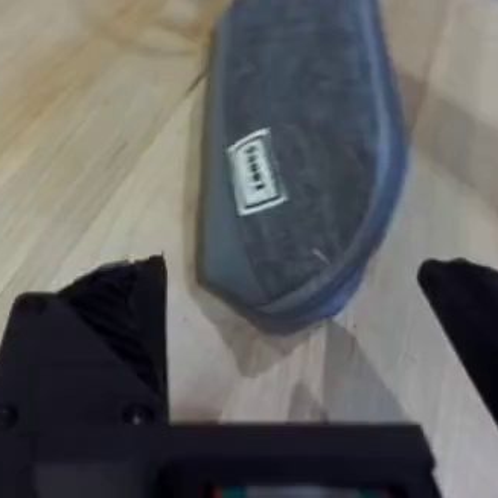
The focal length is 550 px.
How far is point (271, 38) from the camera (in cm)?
27.0
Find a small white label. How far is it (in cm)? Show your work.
Pixel: (259, 192)
Edges: (233, 178), (276, 166)
Span in the image = sqrt((276 - 233)^2 + (178 - 166)^2) = 45 px
Real span ≈ 1.9 cm
Depth = focal length * real span / span in the image = 550 * 1.9 / 45 = 23.2 cm
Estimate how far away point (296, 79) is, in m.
0.245
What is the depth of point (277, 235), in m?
0.232
